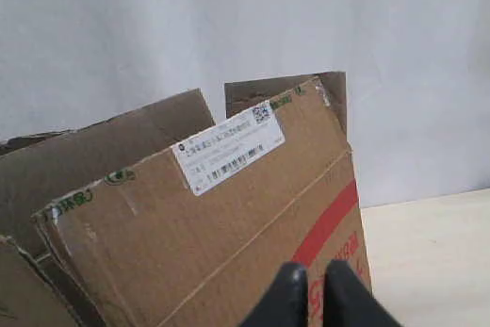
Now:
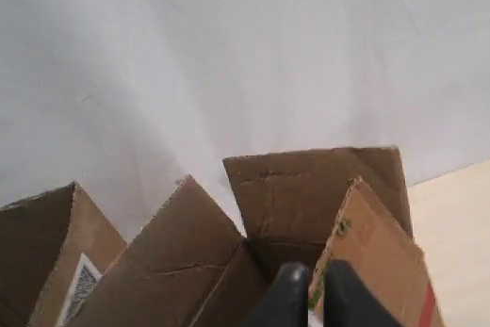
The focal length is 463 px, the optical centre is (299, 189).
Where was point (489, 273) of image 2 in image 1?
[411, 260]
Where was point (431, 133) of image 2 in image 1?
[383, 164]
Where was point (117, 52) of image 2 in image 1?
[158, 35]
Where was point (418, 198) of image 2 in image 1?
[366, 215]
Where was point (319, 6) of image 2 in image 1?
[313, 39]
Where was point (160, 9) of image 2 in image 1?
[198, 12]
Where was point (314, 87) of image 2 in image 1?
hidden
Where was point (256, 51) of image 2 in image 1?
[260, 61]
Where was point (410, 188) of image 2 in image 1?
[361, 209]
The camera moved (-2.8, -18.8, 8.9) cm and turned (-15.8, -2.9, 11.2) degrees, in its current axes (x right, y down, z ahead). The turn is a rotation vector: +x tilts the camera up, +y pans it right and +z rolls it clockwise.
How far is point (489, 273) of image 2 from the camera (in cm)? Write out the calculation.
Match in image 1: (411, 260)
Lens distortion: small
Without the rotation = (411, 260) rotated by (15.8, 2.9, -11.2) degrees = (436, 106)
Parallax in y = 106 − 273 = -167 px
Pixels from centre = 106 − 189 = -83 px
Depth = (focal length × move down − pixels from centre × move ahead) ÷ parallax = (463 × (-18.8) − (-83) × 8.9) ÷ (-167) = (-8704.4 − (-738.7)) ÷ (-167) = -7965.7 ÷ (-167) = 47.7 cm
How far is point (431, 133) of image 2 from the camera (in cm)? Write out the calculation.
Match in image 1: (383, 164)
Lens distortion: small
Without the rotation = (383, 164) rotated by (15.8, 2.9, -11.2) degrees = (393, 10)
Parallax in y = 10 − 133 = -123 px
Pixels from centre = 10 − 189 = -179 px
Depth = (focal length × move down − pixels from centre × move ahead) ÷ parallax = (463 × (-18.8) − (-179) × 8.9) ÷ (-123) = (-8704.4 − (-1593.1)) ÷ (-123) = -7111.3 ÷ (-123) = 57.8 cm
